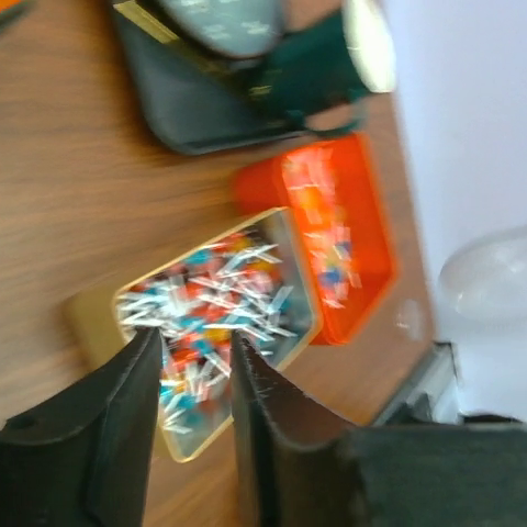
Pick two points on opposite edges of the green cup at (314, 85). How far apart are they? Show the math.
Actual size ≈ 13.6 cm
Edges: (266, 115), (391, 38)
Size in pixels = √((391 − 266)² + (115 − 38)²) = 147 px
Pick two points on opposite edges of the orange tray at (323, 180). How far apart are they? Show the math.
Actual size ≈ 20.7 cm
Edges: (294, 149), (355, 332)
Size in pixels = √((355 − 294)² + (332 − 149)²) = 193 px
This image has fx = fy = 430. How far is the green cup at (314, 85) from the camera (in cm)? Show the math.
Depth = focal length × actual size ÷ size in pixels = 430 × 13.6 ÷ 147 = 39.8 cm
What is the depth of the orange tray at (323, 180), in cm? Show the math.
Depth = focal length × actual size ÷ size in pixels = 430 × 20.7 ÷ 193 = 46.1 cm
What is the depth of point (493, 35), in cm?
70.7
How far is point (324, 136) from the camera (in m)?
0.392
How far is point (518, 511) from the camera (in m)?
0.029
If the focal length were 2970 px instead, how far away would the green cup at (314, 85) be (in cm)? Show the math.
Depth = focal length × actual size ÷ size in pixels = 2970 × 13.6 ÷ 147 = 274.8 cm
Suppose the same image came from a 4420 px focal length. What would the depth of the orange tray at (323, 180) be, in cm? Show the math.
Depth = focal length × actual size ÷ size in pixels = 4420 × 20.7 ÷ 193 = 474.1 cm
